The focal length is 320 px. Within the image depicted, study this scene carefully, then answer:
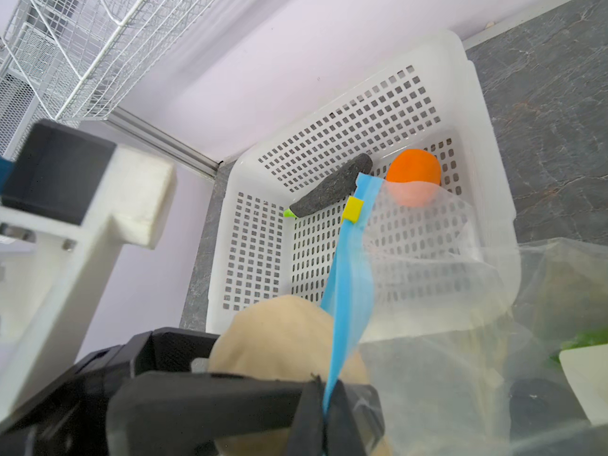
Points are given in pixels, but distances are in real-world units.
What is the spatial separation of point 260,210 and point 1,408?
0.42 metres

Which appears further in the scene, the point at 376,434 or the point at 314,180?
the point at 314,180

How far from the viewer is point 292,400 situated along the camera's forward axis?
0.10 meters

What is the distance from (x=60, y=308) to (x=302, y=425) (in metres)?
0.08

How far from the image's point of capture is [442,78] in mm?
319

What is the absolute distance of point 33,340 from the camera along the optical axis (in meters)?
0.10

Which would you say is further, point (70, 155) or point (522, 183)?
point (522, 183)

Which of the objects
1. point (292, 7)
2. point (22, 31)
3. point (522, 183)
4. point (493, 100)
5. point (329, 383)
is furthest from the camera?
point (22, 31)

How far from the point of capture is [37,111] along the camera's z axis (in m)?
0.47

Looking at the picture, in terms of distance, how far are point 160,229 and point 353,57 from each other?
17.75 inches

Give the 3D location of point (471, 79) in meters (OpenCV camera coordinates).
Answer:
(0.140, -0.116, 0.253)

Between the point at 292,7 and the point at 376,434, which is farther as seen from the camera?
the point at 292,7

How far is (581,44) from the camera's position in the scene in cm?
29.8

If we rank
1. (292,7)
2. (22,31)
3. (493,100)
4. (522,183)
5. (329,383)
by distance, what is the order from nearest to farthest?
(329,383) → (522,183) → (493,100) → (292,7) → (22,31)

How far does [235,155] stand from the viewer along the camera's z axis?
0.77 metres

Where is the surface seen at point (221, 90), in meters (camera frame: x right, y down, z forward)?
(-0.150, -0.239, 0.588)

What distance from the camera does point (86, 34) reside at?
1.579 ft

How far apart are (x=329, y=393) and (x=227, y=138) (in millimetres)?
695

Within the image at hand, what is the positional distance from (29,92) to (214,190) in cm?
35.9

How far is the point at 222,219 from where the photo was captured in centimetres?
47.6

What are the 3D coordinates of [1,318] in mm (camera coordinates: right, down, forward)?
(-104, 29, 117)

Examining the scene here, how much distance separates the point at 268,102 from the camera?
0.59 m

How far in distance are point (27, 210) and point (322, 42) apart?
453mm
